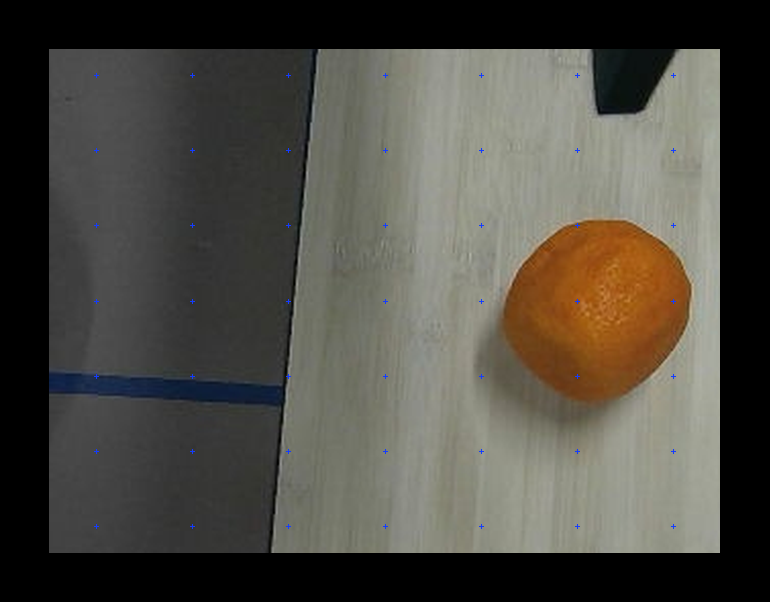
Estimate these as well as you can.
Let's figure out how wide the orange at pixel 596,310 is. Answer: For the orange at pixel 596,310, the width is 76 millimeters.
